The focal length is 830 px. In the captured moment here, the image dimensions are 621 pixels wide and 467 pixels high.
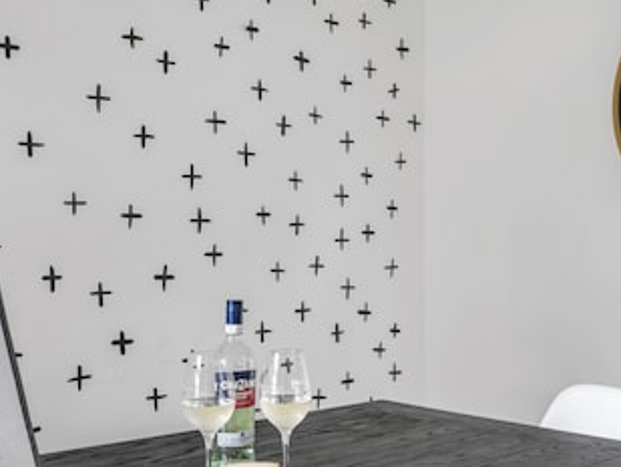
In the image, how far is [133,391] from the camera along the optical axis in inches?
92.8

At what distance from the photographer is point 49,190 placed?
87.1 inches

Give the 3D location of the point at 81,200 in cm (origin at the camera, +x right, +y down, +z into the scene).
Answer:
(-61, -9, 227)

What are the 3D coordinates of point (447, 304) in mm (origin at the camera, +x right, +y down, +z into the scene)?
(506, 264, 3026)

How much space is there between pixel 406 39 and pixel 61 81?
1358 mm

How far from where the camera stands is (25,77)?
2181 millimetres

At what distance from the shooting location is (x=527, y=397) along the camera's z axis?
2.72 m

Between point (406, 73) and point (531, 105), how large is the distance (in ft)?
1.80

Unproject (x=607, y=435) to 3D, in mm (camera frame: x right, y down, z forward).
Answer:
(746, 506, 2014)

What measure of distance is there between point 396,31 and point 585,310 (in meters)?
1.24

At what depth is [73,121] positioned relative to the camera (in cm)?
226

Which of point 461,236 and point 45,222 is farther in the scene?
point 461,236

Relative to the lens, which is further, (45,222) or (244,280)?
(244,280)

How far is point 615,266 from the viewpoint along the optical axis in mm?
2457

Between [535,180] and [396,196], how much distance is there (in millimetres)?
544

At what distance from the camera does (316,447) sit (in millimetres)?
1691

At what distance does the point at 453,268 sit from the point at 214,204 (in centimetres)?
96

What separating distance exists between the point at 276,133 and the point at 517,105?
818 millimetres

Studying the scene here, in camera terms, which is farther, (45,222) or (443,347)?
(443,347)

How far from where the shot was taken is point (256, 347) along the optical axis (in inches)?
103

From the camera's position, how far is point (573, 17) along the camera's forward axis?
103 inches
